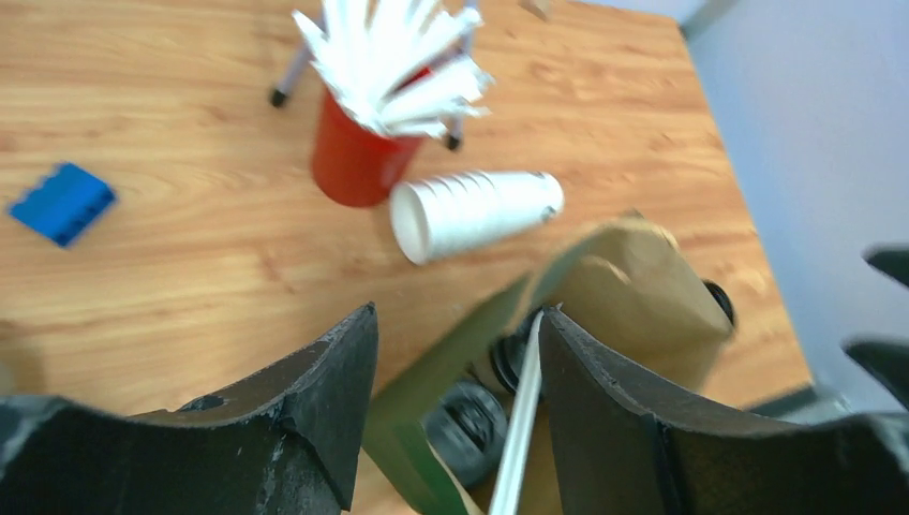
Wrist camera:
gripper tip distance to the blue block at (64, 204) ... 427 mm
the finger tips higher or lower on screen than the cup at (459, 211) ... lower
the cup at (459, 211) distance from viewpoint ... 484 mm
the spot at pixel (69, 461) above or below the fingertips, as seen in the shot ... below
